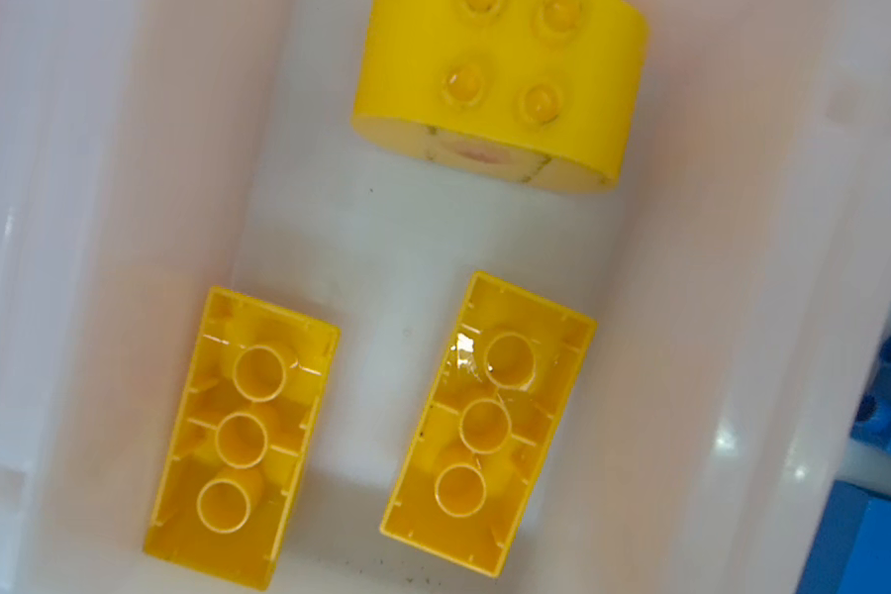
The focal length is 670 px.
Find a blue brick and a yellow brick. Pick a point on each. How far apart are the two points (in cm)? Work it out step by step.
Blue brick: at (888, 558), depth ≈ 17.4 cm
Yellow brick: at (499, 80), depth ≈ 13.5 cm
Gap across the image ≈ 14.7 cm
Depth gap = 17.4 − 13.5 = 3.9 cm
Straight-line distance = √(gap across the image² + depth gap²) = √(14.7² + 3.9²) = 15.2 cm
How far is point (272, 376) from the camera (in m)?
0.160
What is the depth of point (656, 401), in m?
0.129
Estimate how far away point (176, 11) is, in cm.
10.7
